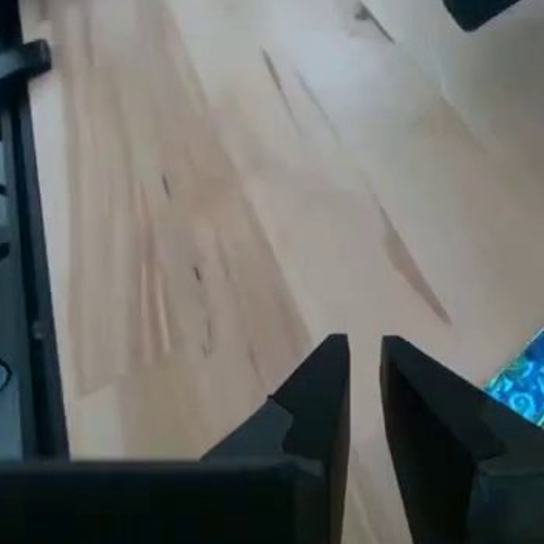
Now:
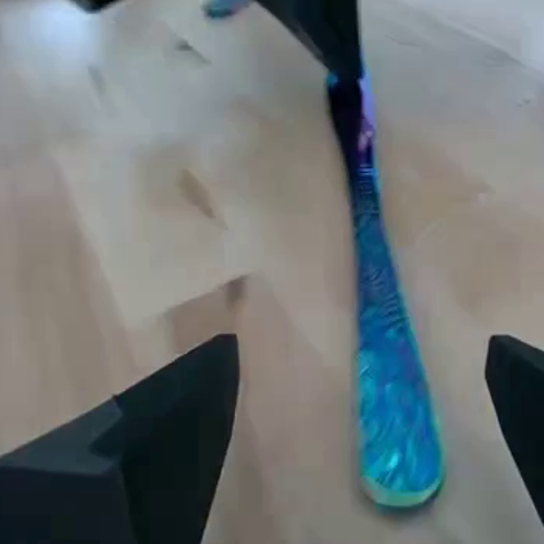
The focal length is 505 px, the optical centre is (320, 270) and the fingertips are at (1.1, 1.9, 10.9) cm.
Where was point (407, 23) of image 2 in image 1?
out of view
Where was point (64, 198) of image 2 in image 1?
[262, 247]
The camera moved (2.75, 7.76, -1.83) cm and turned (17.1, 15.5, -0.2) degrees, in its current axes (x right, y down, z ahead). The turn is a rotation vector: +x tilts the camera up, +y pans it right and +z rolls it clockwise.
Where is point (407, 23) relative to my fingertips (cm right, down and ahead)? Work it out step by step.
In image 1: out of view, so can't triangulate
Depth by eye: about 28.6 cm
Right of the camera = (x - centre x) * depth / focal length = (407 - 320) * 28.6 / 505 = 4.9 cm
Down from the camera = (y - centre y) * depth / focal length = (23 - 270) * 28.6 / 505 = -14.0 cm
Offset = (right, down, depth) - fingertips = (4.9, -14.0, 28.6) - (1.1, 1.9, 10.9) = (3.8, -15.9, 17.7) cm
Between the fingers? no
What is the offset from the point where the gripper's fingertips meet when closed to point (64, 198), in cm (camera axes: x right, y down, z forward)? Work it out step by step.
In image 1: (262, 247)
Lens distortion: small
With the camera's turn undone = (262, 247) rotated by (-17.1, -15.5, 0.2) degrees = (110, 405)
Shift in y = 405 - 198 = 207 px
Pixels from centre = 405 - 270 = 135 px
Depth = (focal length * move down - pixels from centre * move ahead) / shift = (505 * 7.76 - 135 * (-1.83)) / 207 = (3918.8 - (-247.05)) / 207 = 4165.85 / 207 = 20.1 cm
Right of the camera = (x - centre x) * depth / focal length = (64 - 320) * 20.1 / 505 = -10.2 cm
Down from the camera = (y - centre y) * depth / focal length = (198 - 270) * 20.1 / 505 = -2.9 cm
Offset = (right, down, depth) - fingertips = (-10.2, -2.9, 20.1) - (1.1, 1.9, 10.9) = (-11.3, -4.8, 9.2) cm
Between the fingers? no
